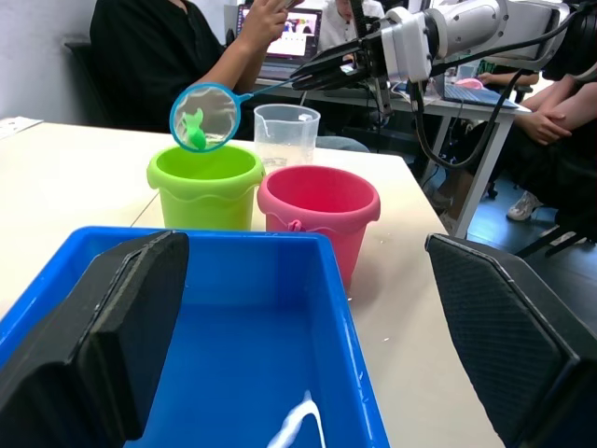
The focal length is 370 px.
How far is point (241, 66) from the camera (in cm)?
86.6
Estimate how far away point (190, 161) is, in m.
0.389
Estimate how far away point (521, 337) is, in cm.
6.4
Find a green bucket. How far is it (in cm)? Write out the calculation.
Position in the image: (206, 189)
Edges: (152, 188), (254, 188)
Span in pixels = 254 − 152 = 102 px
Real span ≈ 9.3 cm
Distance from the camera = focal length × real span / span in pixels = 370 × 9.3 / 102 = 33.7 cm
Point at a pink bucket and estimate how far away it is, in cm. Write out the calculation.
Position in the image: (332, 203)
Edges: (271, 173), (362, 238)
Span in pixels = √((362 − 271)² + (238 − 173)²) = 112 px
Real span ≈ 10.7 cm
Distance from the camera = focal length × real span / span in pixels = 370 × 10.7 / 112 = 35.3 cm
